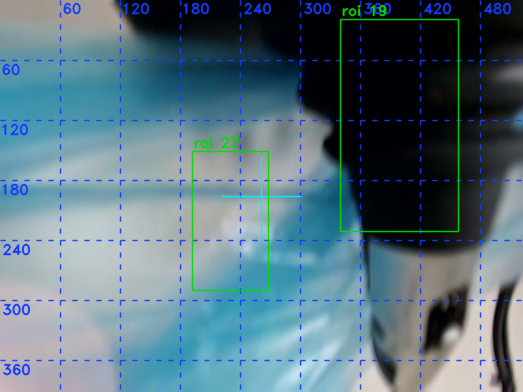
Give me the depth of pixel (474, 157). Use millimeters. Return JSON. {"result_mm": 61}
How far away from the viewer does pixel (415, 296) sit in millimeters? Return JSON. {"result_mm": 108}
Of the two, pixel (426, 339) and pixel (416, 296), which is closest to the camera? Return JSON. {"result": "pixel (416, 296)"}
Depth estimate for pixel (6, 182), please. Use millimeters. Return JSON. {"result_mm": 134}
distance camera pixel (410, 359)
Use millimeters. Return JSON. {"result_mm": 166}
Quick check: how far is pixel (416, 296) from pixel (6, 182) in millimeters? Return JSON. {"result_mm": 216}
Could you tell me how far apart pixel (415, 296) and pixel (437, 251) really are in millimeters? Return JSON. {"result_mm": 25}
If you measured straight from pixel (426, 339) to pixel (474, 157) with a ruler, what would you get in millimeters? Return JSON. {"result_mm": 145}
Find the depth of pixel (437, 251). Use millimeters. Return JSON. {"result_mm": 96}
